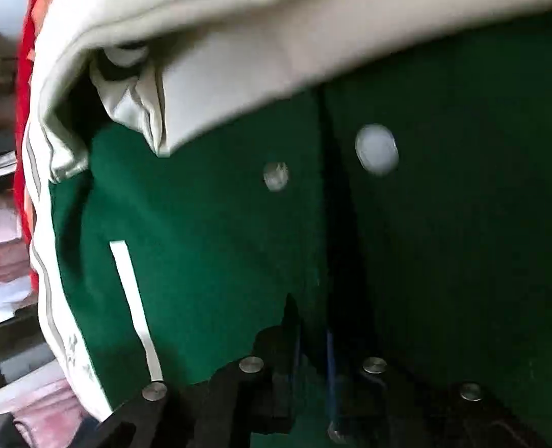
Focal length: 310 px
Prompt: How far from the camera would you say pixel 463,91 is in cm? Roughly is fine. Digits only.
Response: 10

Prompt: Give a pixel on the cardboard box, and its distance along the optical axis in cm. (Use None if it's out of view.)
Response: None

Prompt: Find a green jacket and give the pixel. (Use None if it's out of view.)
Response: 520,259

